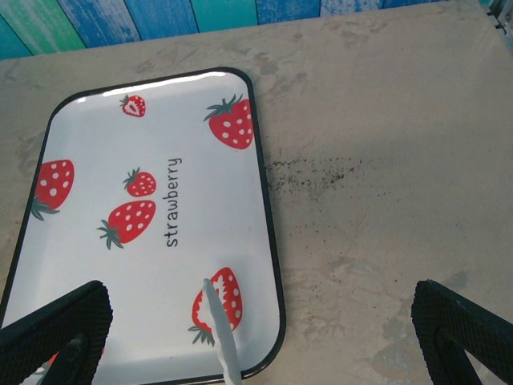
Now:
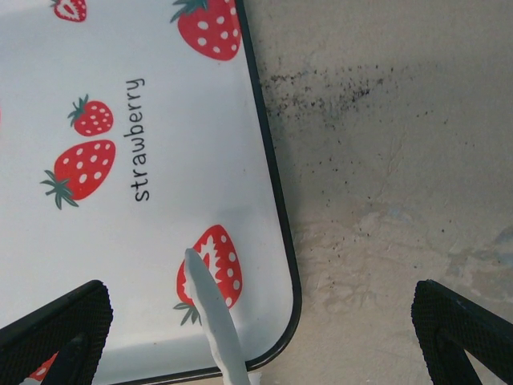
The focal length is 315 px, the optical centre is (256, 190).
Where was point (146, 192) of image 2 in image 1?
[175, 240]
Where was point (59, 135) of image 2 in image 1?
[115, 195]
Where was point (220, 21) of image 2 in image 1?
[239, 122]
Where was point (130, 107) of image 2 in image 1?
[169, 178]
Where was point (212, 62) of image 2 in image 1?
[231, 149]
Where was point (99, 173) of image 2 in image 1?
[142, 224]
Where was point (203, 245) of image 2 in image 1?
[214, 282]
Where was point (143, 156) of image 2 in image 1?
[176, 213]
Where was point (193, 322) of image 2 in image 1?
[202, 342]
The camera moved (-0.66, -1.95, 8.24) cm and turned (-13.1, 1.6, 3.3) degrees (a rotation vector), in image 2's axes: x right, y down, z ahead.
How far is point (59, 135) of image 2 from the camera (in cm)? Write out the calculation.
In image 1: (115, 195)
Lens distortion: small
With the camera's turn undone = (115, 195) rotated by (13.1, -1.6, -3.3) degrees = (100, 130)
Shift in x = 100 − 59 = 41 px
Pixels from centre = 100 − 256 = -156 px
Depth = (focal length × move right − pixels from centre × move ahead) ÷ shift = (315 × (-0.66) − (-156) × 8.24) ÷ 41 = (-207.9 − (-1285.44)) ÷ 41 = 1077.54 ÷ 41 = 26.3 cm
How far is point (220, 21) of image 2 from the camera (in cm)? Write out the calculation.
In image 1: (239, 122)
Lens distortion: small
With the camera's turn undone = (239, 122) rotated by (13.1, -1.6, -3.3) degrees = (222, 43)
Shift in y = 43 − 21 = 22 px
Pixels from centre = 43 − 190 = -147 px
Depth = (focal length × move down − pixels from centre × move ahead) ÷ shift = (315 × (-1.95) − (-147) × 8.24) ÷ 22 = (-614.25 − (-1211.28)) ÷ 22 = 597.03 ÷ 22 = 27.1 cm
